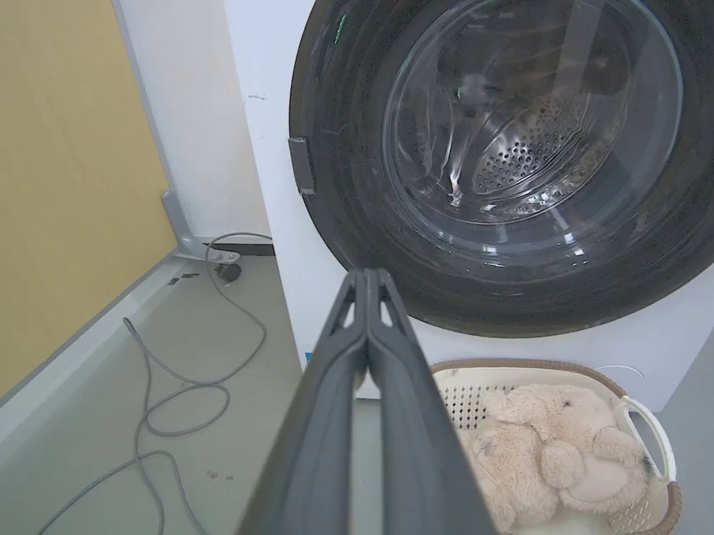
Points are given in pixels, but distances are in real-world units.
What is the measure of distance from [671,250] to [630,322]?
0.444 feet

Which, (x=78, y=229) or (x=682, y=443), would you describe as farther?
(x=78, y=229)

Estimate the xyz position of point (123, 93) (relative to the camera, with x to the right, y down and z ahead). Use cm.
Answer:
(-56.2, -41.9, 87.7)

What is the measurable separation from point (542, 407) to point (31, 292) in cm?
91.8

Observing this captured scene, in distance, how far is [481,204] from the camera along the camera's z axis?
0.469 m

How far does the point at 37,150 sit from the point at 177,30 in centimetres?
41.8

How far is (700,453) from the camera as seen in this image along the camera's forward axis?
1.754ft

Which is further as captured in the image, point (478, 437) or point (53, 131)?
point (53, 131)

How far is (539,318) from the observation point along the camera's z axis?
45.7 centimetres

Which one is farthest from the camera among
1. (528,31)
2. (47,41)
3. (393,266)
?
(47,41)

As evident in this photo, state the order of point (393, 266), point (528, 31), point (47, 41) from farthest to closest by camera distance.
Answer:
1. point (47, 41)
2. point (393, 266)
3. point (528, 31)

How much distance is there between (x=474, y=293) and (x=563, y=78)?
0.873 feet

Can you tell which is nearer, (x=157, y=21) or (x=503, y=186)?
(x=503, y=186)

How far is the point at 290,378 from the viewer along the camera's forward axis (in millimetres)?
757

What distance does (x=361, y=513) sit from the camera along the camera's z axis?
52.8 centimetres

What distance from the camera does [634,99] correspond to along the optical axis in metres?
0.367

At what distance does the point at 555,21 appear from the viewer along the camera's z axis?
1.090 feet

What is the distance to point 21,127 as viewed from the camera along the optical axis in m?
0.662

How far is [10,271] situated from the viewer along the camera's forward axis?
67.0 cm

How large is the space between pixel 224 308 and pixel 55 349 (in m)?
0.354

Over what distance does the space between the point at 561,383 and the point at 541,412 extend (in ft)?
0.251

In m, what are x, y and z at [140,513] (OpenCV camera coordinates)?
(-0.332, 0.378, 0.566)

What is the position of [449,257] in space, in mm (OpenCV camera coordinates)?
(120, -13, 467)
